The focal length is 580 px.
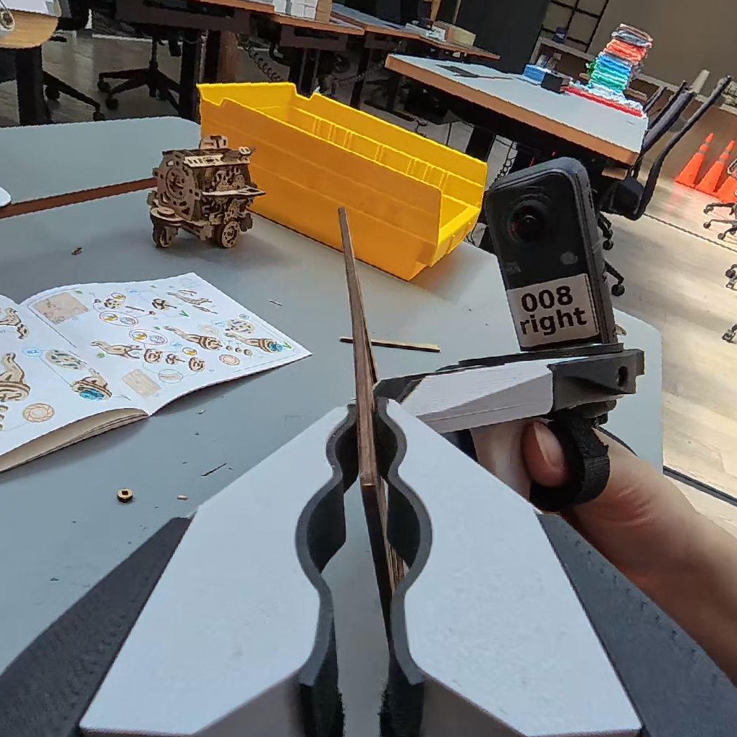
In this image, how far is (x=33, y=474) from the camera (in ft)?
0.968

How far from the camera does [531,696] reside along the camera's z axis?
0.062 meters

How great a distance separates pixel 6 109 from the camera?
3.121 meters

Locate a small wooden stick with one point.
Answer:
(388, 343)

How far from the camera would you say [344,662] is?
0.249 m

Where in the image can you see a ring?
[126,494]

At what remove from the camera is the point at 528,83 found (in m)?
2.796

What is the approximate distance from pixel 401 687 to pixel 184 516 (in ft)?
0.832

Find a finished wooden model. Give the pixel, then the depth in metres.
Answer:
(200, 197), 0.535 metres

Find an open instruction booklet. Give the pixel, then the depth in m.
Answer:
(3, 389), 0.319 m

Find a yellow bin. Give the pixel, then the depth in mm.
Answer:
(340, 170), 630 mm

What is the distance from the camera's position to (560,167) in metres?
0.266

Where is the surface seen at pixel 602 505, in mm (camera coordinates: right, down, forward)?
(99, 59, 239)

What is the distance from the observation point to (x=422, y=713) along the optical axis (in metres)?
0.065

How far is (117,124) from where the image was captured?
2.674ft

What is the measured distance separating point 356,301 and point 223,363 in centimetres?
25.6

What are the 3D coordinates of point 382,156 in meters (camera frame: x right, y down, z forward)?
(0.021, -0.265, 0.813)
